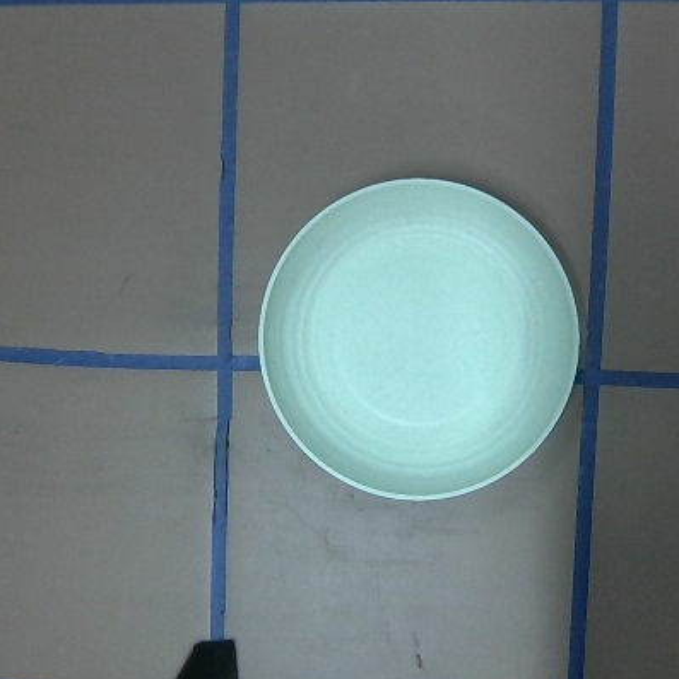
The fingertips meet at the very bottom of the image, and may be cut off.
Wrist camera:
gripper advance needed to reach the green plate seen at (421, 334) (cm):
36.0
Image up/down needed from the gripper axis for the green plate seen at (421, 334):
up
